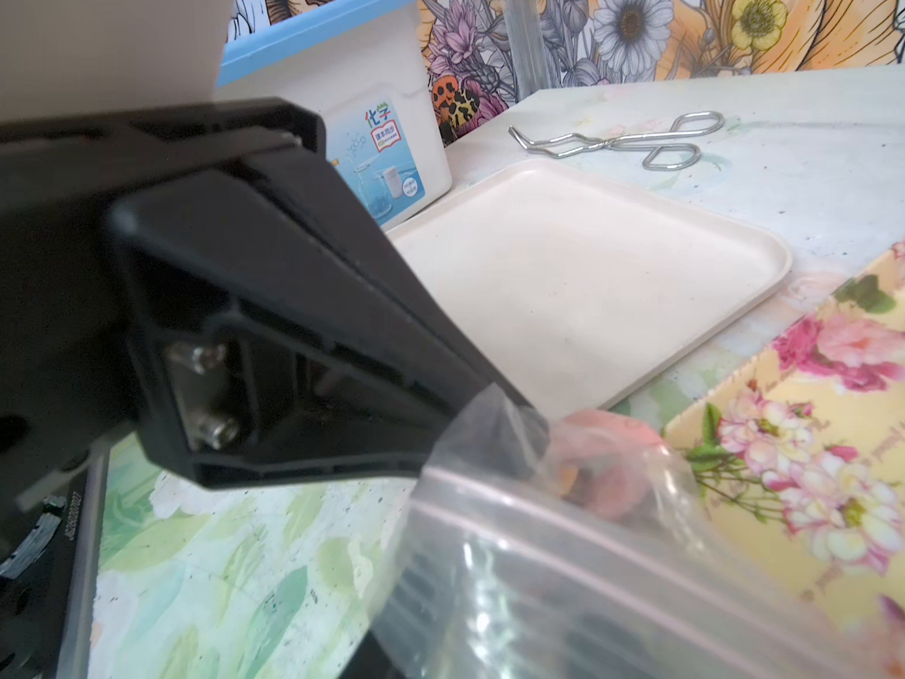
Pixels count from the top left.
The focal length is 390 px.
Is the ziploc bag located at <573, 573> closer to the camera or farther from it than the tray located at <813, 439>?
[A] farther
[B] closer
[B] closer
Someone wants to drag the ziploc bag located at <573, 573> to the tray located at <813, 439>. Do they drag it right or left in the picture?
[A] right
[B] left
[A] right
